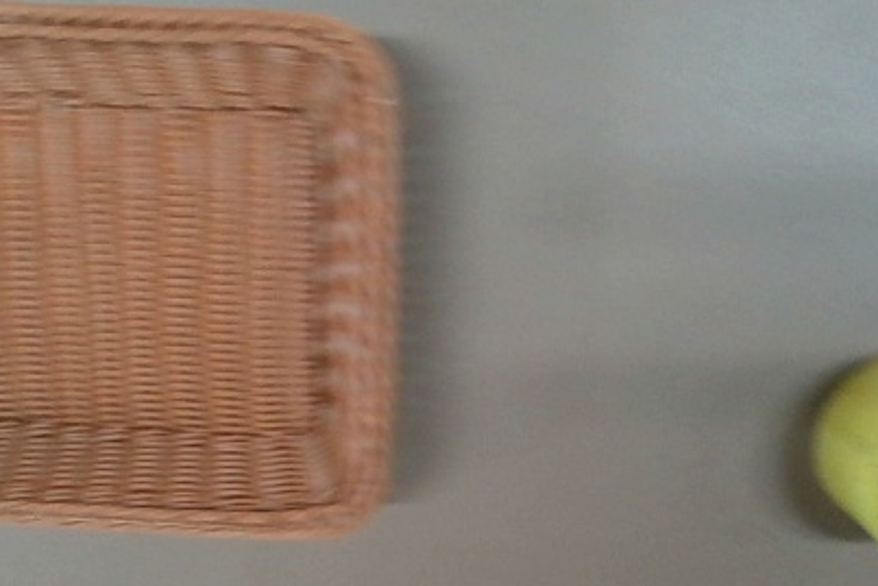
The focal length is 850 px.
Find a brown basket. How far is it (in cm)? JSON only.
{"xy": [42, 262], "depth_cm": 44.8}
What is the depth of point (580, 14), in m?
0.413
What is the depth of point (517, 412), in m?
0.473
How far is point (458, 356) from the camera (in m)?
0.464
